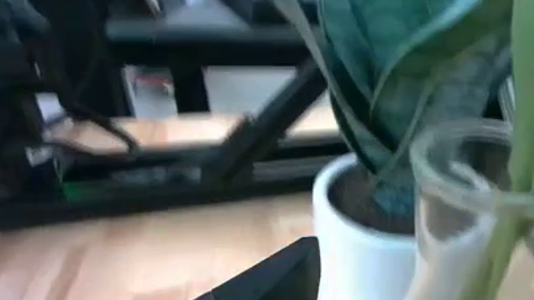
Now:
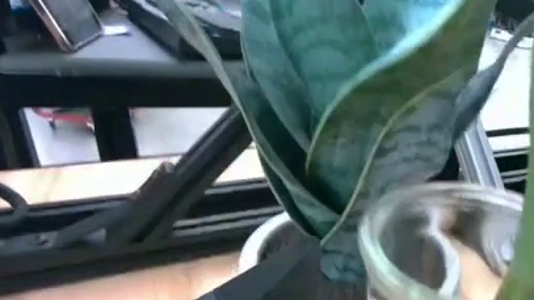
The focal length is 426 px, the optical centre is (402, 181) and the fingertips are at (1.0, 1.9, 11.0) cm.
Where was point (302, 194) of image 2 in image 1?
[366, 135]
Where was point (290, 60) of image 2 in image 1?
[359, 25]
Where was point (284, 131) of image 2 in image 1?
[352, 84]
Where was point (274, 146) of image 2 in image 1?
[345, 96]
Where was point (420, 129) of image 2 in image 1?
[462, 82]
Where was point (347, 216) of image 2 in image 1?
[401, 155]
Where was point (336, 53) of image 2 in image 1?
[396, 19]
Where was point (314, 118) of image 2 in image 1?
[377, 73]
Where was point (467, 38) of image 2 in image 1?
[505, 6]
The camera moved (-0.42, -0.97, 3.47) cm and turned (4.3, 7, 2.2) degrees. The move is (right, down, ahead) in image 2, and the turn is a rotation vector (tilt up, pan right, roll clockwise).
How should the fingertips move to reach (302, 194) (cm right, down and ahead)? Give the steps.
Same point in image 1: (366, 135)
Lens distortion: small
Without the rotation = (366, 135) rotated by (-4.3, -7, -2.2) degrees = (312, 169)
Disparity in y = 169 - 194 = -25 px
Pixels from centre = 169 - 181 = -12 px
Depth = (focal length * move down - pixels from centre * move ahead) / disparity = (426 * (-0.97) - (-12) * 3.47) / (-25) = (-413.22 - (-41.64)) / (-25) = -371.58 / (-25) = 14.9 cm
Right of the camera = (x - centre x) * depth / focal length = (302 - 402) * 14.9 / 426 = -3.5 cm
Down from the camera = (y - centre y) * depth / focal length = (194 - 181) * 14.9 / 426 = 0.5 cm
Offset = (right, down, depth) - fingertips = (-3.5, 0.5, 14.9) - (1.0, 1.9, 11.0) = (-4.5, -1.4, 3.9) cm
Between the fingers? no
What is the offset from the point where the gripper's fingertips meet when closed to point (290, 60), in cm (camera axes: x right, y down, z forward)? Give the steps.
Same point in image 1: (359, 25)
Lens distortion: small
Without the rotation = (359, 25) rotated by (-4.3, -7, -2.2) degrees = (302, 60)
Disparity in x = 302 - 290 = 12 px
Pixels from centre = 302 - 402 = -100 px
Depth = (focal length * move right - pixels from centre * move ahead) / disparity = (426 * (-0.42) - (-100) * 3.47) / 12 = (-178.92 - (-347)) / 12 = 168.08 / 12 = 14.0 cm
Right of the camera = (x - centre x) * depth / focal length = (290 - 402) * 14.0 / 426 = -3.7 cm
Down from the camera = (y - centre y) * depth / focal length = (60 - 181) * 14.0 / 426 = -4.0 cm
Offset = (right, down, depth) - fingertips = (-3.7, -4.0, 14.0) - (1.0, 1.9, 11.0) = (-4.7, -5.9, 3.0) cm
Between the fingers? no
